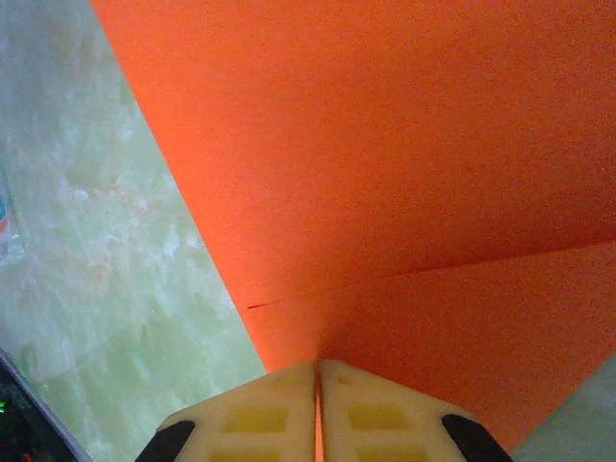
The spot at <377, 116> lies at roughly 8.1 cm from the camera.
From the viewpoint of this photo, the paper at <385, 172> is 8.3 cm away.
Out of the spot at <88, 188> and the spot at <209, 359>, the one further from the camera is the spot at <88, 188>.
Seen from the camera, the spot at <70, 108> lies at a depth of 18.8 cm.
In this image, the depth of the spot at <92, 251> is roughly 20.0 cm.
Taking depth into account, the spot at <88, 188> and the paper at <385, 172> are 17.0 cm apart.
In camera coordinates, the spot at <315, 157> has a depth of 8.8 cm.
